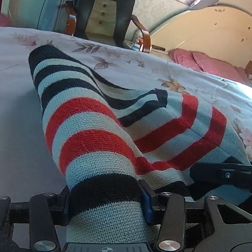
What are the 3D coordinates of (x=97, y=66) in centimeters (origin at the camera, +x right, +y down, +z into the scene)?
(-5.2, -11.3, 39.0)

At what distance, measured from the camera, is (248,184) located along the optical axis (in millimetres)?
158

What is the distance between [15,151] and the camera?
0.643ft

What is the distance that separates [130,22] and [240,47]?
1333 mm

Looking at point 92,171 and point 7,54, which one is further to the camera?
point 7,54

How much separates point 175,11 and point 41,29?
1138mm

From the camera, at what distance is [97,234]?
9.4cm

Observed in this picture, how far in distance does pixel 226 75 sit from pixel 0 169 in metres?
2.066

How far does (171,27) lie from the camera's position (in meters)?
1.702

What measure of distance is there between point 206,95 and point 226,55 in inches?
74.84

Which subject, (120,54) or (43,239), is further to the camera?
(120,54)

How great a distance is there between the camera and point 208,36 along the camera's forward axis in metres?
1.818

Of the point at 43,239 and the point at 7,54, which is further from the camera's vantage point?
the point at 7,54

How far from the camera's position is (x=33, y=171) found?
0.616 ft

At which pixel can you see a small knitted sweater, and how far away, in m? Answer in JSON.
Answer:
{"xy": [95, 135], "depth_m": 0.133}

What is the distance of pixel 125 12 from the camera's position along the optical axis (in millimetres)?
1429

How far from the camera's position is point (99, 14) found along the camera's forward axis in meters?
1.372

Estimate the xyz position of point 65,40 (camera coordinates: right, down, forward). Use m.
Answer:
(-0.125, -0.183, 0.411)
